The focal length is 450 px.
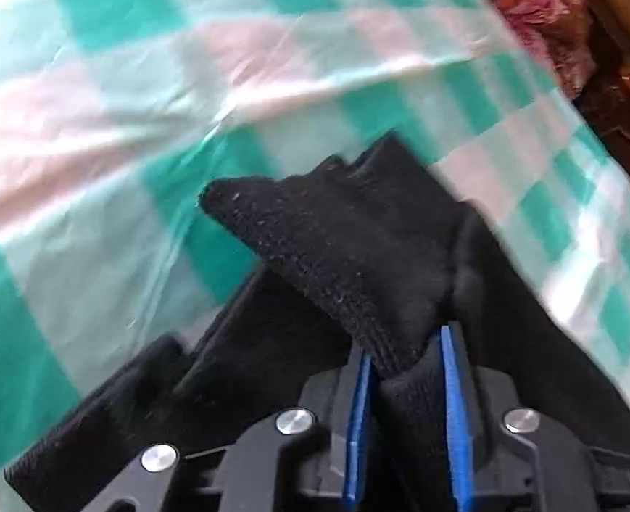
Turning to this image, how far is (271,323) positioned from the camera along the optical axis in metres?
0.15

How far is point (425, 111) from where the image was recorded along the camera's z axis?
0.869 ft

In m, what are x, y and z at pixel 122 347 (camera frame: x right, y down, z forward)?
(-0.063, 0.029, 0.133)

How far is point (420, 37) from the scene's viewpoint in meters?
0.29

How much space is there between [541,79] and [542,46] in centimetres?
45.3

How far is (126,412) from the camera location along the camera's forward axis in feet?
0.40

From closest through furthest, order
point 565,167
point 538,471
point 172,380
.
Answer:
point 538,471 → point 172,380 → point 565,167

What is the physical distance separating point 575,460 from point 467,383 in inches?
1.23

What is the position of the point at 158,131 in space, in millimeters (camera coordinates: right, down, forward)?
(-62, -46, 162)

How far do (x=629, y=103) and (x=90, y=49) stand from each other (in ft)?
3.42

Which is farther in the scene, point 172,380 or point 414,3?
point 414,3

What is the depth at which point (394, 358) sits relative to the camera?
0.11 meters

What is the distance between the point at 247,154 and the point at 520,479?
15.3cm

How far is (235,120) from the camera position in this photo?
0.598ft

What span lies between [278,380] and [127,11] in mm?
168

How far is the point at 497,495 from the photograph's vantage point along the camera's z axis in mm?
62

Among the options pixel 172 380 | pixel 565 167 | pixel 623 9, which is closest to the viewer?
pixel 172 380

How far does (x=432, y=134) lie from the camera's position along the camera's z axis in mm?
261

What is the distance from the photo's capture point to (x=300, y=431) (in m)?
0.08

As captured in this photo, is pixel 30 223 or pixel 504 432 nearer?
pixel 504 432

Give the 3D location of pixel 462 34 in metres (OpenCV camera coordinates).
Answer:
(0.120, -0.191, 0.340)

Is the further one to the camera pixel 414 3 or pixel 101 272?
pixel 414 3

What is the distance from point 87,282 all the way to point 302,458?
9.5 centimetres
